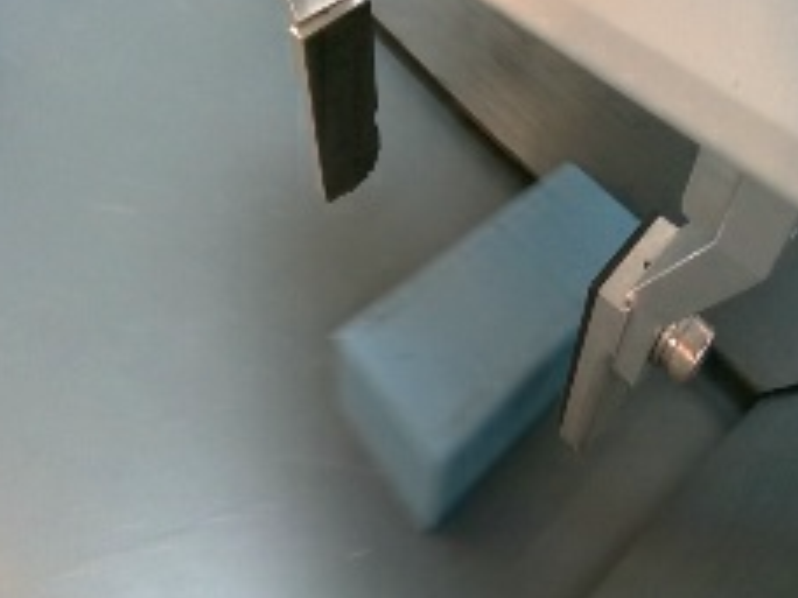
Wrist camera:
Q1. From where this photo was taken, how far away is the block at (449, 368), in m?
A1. 0.141 m

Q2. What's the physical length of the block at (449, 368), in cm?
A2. 10.1 cm

